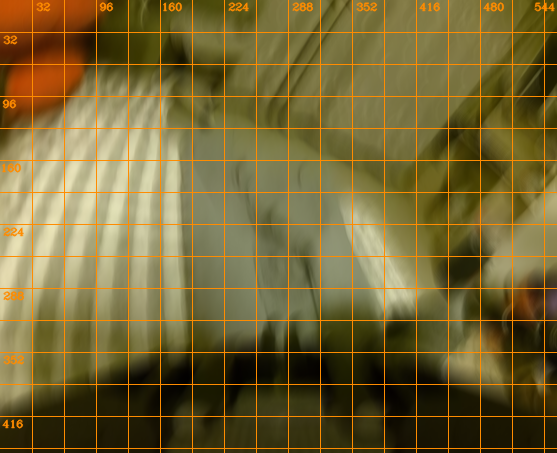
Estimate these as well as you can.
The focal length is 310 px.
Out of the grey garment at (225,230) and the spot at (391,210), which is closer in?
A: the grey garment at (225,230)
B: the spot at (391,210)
A
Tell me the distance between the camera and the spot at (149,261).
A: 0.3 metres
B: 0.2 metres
A
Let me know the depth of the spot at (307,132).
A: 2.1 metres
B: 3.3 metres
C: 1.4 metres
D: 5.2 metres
A
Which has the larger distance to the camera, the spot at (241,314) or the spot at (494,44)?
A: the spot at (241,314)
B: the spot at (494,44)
B
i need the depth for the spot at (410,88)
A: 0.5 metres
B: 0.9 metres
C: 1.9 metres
C
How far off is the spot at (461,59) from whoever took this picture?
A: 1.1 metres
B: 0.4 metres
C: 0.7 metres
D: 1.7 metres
D
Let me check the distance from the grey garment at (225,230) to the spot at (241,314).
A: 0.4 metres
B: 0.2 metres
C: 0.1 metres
C
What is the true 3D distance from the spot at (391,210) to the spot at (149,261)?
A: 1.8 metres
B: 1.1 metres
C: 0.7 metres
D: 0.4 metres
A
